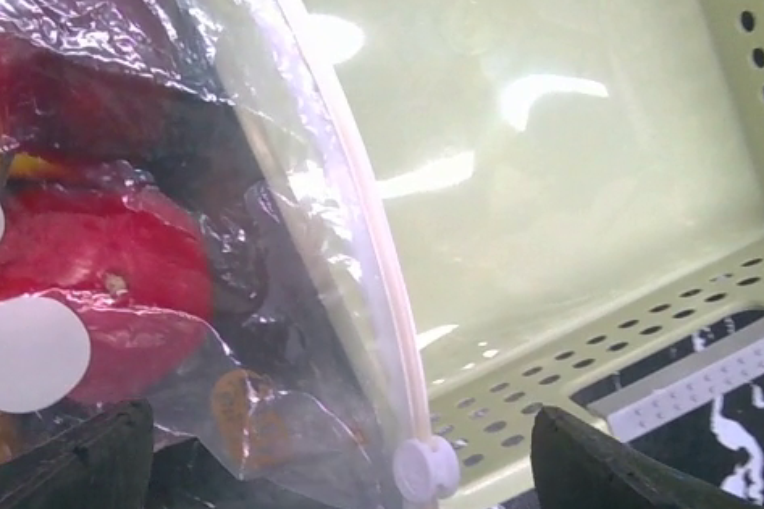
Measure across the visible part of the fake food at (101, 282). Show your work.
Real span ≈ 5.7 cm
Endpoints: (7, 206), (190, 354)
Span in pixels = √((190 - 7)² + (354 - 206)²) = 235 px
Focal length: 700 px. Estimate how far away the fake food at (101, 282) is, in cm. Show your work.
Distance = focal length × real span / span in pixels = 700 × 5.7 / 235 = 17.0 cm
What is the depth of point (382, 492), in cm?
18.5
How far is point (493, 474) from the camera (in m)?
0.214
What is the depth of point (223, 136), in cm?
17.4
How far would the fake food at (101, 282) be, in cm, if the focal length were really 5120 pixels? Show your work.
Distance = focal length × real span / span in pixels = 5120 × 5.7 / 235 = 124.2 cm
